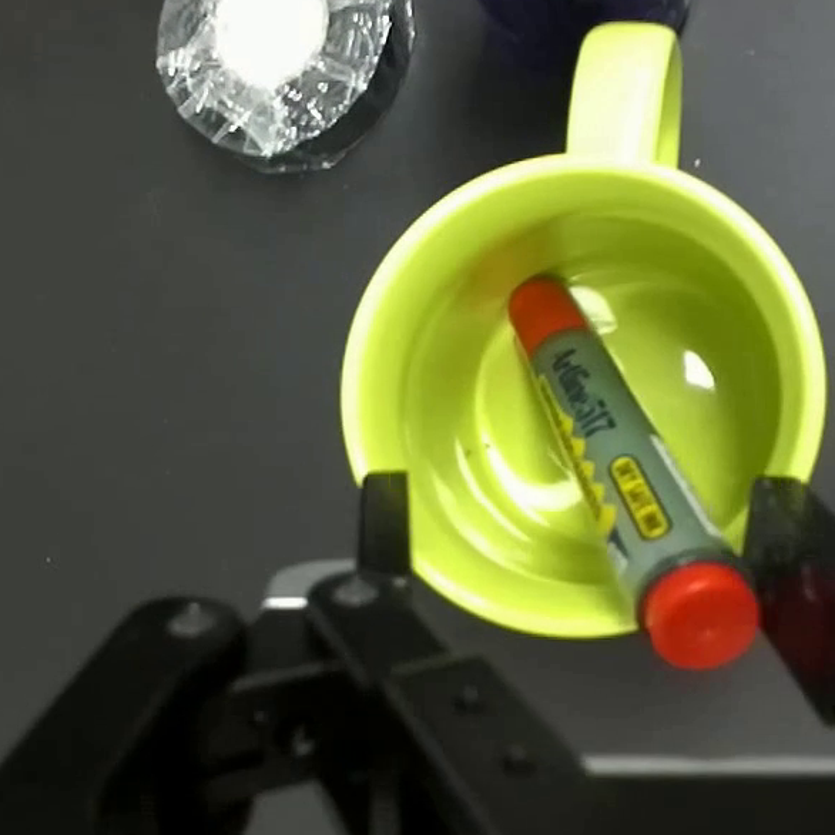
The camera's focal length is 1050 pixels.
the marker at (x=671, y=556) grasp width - 0.7 in
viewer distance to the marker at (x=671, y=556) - 6.5 in
